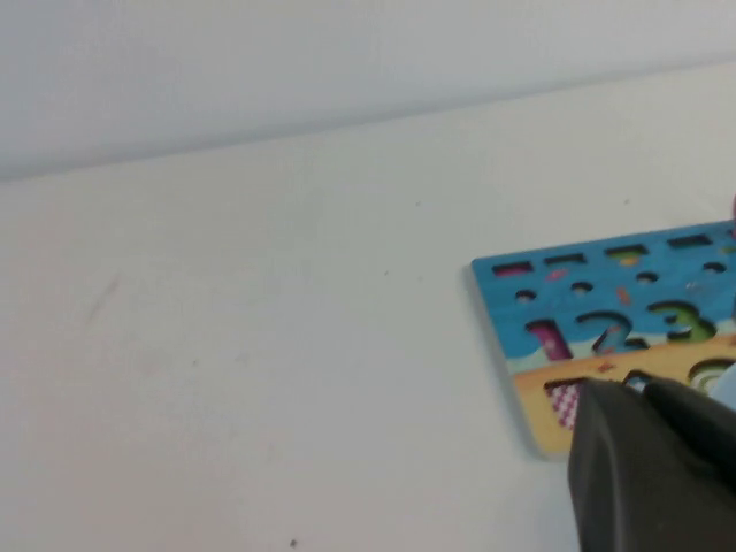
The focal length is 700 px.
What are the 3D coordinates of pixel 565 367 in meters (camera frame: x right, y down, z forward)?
(0.100, 0.043, 0.360)

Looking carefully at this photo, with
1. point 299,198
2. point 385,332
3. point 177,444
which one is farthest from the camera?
point 299,198

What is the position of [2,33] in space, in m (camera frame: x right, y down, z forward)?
(-0.314, -0.214, 0.603)

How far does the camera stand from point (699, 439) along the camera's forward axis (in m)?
0.094

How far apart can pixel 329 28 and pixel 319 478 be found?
0.471m

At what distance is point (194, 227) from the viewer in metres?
0.579

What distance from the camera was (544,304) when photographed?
1.344ft

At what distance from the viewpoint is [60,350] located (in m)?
0.447

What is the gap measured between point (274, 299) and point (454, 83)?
1.195 ft

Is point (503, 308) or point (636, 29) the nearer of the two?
point (503, 308)

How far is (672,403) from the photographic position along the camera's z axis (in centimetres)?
10.3

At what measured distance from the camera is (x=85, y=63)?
63.1 cm

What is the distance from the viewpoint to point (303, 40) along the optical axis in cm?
65.9

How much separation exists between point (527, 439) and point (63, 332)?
0.310 meters

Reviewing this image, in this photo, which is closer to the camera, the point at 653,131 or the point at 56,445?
the point at 56,445

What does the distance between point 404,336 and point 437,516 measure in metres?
0.131

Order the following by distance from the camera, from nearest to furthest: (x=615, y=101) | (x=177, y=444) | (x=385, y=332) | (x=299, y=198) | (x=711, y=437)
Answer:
(x=711, y=437)
(x=177, y=444)
(x=385, y=332)
(x=299, y=198)
(x=615, y=101)

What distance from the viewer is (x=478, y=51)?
0.704m

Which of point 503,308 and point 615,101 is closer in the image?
point 503,308

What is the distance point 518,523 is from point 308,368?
5.94 inches

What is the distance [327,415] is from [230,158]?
42.1cm

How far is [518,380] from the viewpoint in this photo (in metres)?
0.357

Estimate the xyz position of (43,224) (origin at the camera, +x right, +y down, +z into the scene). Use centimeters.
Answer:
(-29.1, -5.2, 62.8)
